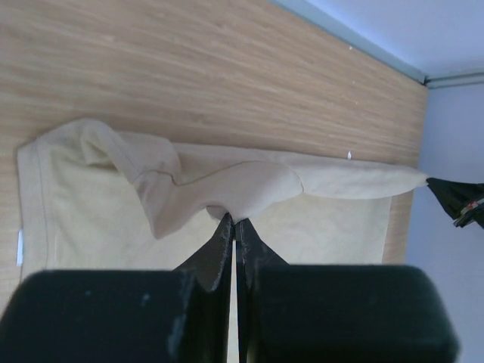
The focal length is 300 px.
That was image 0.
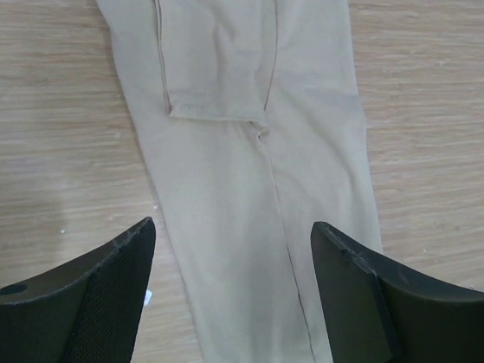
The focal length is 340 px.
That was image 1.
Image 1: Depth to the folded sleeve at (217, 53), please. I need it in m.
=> 0.294 meters
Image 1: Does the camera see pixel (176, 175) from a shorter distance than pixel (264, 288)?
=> yep
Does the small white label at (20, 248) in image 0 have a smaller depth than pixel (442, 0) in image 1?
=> yep
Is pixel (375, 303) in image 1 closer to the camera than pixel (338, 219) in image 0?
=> yep
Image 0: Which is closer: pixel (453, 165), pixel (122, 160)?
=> pixel (122, 160)
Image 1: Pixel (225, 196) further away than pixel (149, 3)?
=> yep
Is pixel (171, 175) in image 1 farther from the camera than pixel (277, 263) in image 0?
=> yep
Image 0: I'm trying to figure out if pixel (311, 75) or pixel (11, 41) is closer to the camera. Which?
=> pixel (11, 41)
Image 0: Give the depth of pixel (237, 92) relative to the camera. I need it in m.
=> 0.370 meters
